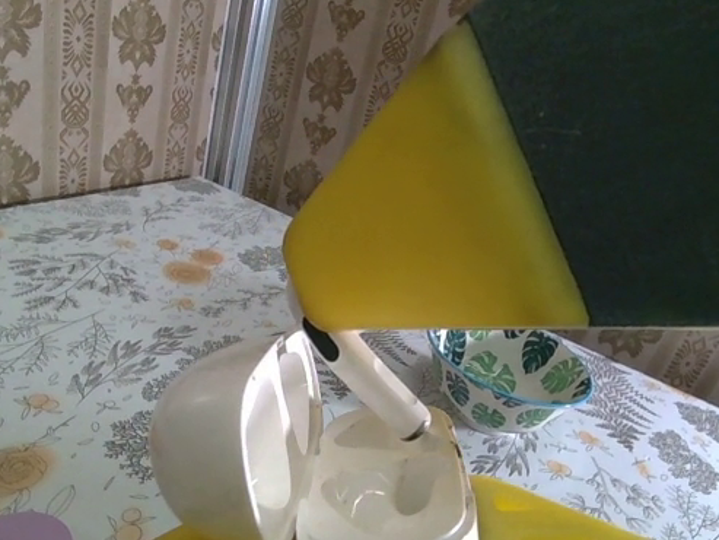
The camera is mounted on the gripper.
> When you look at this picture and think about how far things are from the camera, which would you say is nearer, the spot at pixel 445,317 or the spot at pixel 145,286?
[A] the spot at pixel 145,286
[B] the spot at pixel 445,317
[B]
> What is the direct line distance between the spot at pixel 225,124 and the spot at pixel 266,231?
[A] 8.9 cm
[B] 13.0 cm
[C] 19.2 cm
[C]
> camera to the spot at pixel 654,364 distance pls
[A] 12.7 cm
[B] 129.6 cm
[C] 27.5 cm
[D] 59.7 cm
[D]
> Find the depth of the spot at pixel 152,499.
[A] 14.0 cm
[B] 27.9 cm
[B]
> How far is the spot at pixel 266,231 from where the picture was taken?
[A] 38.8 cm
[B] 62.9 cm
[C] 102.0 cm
[B]
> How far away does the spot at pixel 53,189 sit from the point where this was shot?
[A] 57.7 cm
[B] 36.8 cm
[A]
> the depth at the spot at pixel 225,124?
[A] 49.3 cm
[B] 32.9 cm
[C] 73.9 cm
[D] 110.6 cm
[C]
